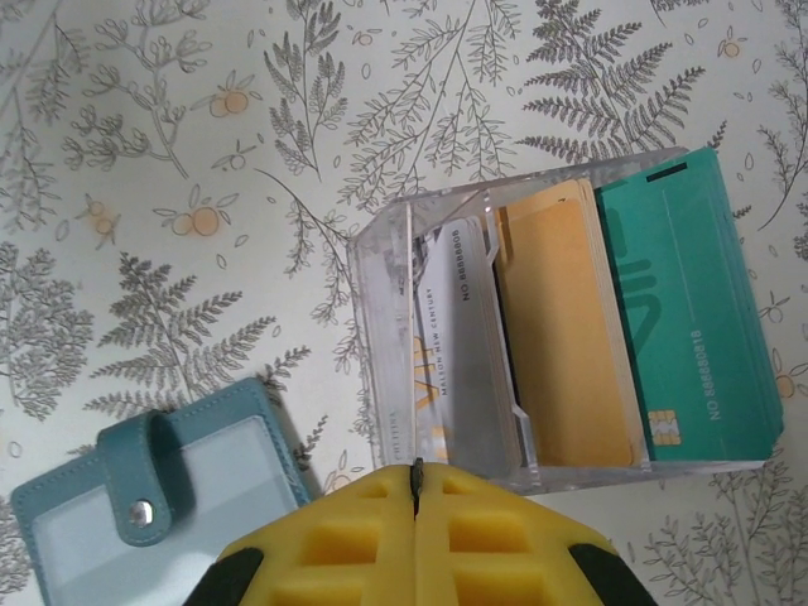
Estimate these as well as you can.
Q1. In the left-right direction, how far is the teal card located at (681, 314) from the fingers, in cm? Leave out the unit. Use signs: + is right.
A1. +8.5

Q2. Test item: indicate whether the orange card located at (568, 341) is located left or right of the gripper.
A2. right

Q3. how far do I still have to push forward to be even with the orange card located at (568, 341)
In cm, please. Leave out the unit.
A3. 7.0

Q4. how far ahead of the gripper tips is the teal card located at (681, 314) along its axis
In cm, please. Leave out the unit.
A4. 6.8

Q5. What vertical offset, in the gripper frame, lies between the teal card located at (681, 314) and the gripper's approach axis, in cm? Leave out the unit. Positive means up.
A5. +0.3

